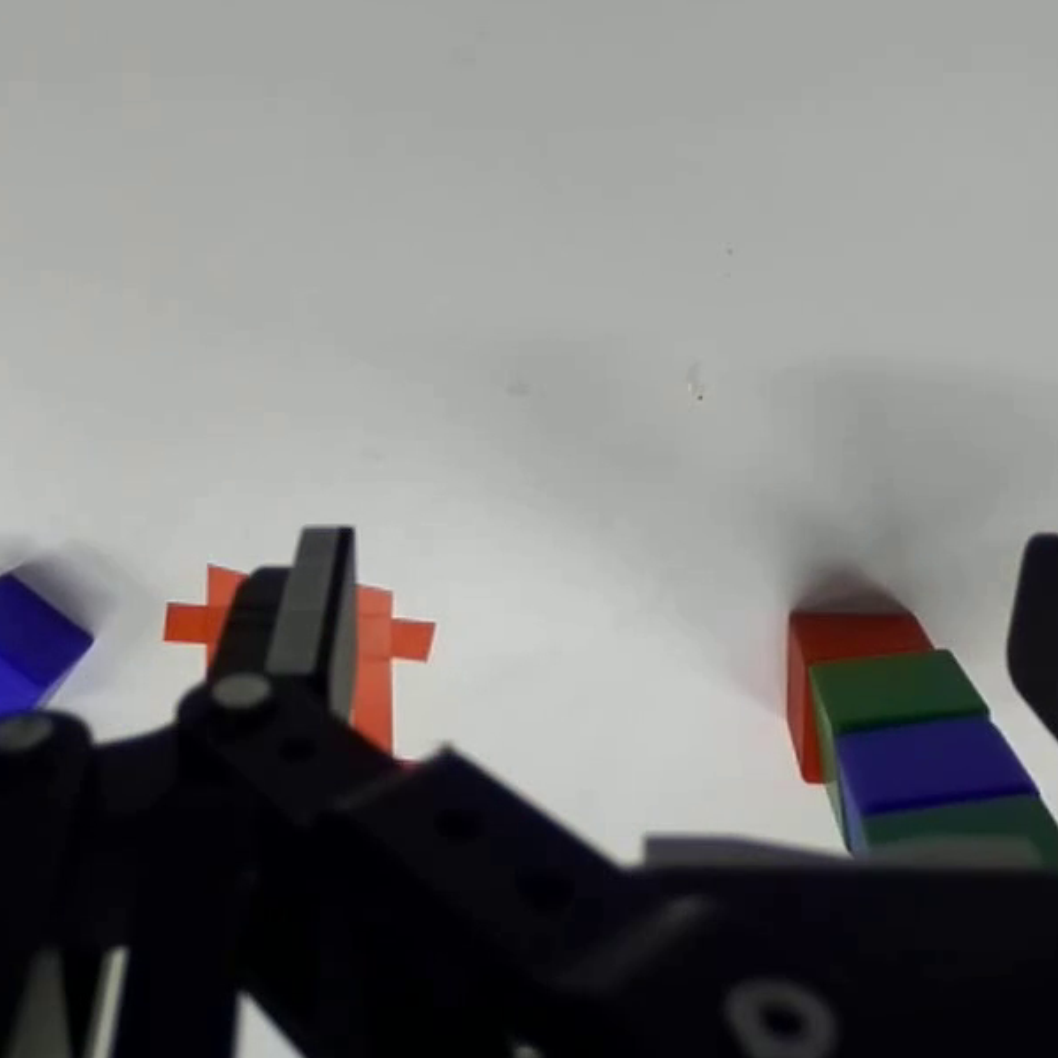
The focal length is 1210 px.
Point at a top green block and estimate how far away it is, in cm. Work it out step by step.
Location: (906, 689)
Edges: (817, 704), (966, 678)
Apparent size = √((966 − 817)² + (704 − 678)²) = 151 px
Physical size ≈ 5.1 cm
Distance from the camera = focal length × physical size ÷ apparent size = 1210 × 5.1 ÷ 151 = 40.9 cm
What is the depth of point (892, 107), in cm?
44.4
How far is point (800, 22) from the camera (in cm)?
44.2
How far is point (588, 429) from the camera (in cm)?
48.8
